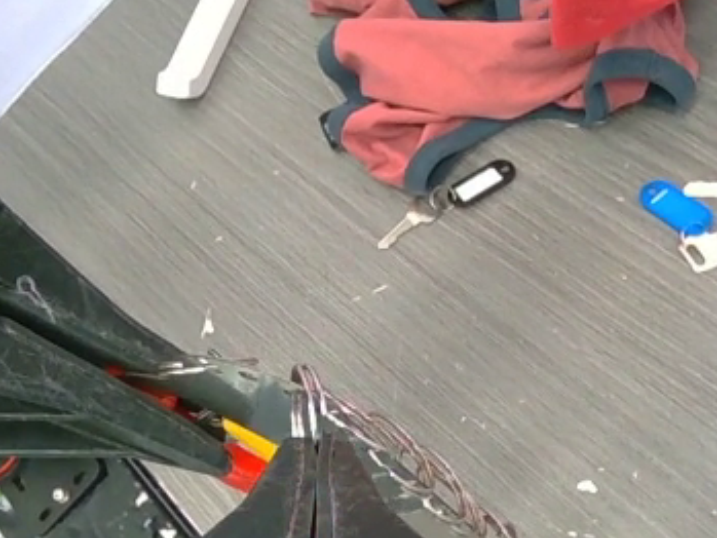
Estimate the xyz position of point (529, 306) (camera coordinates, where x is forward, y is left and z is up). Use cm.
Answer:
(51.1, -10.7, -2.4)

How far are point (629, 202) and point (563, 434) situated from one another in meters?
0.155

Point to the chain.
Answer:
(442, 485)

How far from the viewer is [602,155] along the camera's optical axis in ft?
1.768

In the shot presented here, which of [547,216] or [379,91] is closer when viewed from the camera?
[547,216]

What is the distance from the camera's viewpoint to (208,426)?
199mm

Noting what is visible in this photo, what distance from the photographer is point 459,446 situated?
486mm

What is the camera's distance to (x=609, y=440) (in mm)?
462

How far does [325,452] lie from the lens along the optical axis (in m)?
0.130

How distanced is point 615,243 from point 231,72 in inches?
13.19

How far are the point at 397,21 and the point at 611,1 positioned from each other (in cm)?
18.2

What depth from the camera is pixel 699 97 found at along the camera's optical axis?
0.536 meters

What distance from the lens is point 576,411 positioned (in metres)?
0.474

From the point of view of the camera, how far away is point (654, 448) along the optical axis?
454 millimetres

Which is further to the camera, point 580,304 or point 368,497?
point 580,304

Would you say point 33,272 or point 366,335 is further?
point 366,335

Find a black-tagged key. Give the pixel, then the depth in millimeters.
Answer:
(469, 185), 551 millimeters

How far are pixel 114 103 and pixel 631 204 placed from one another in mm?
427

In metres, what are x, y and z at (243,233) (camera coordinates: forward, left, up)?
(0.597, 0.085, 0.026)
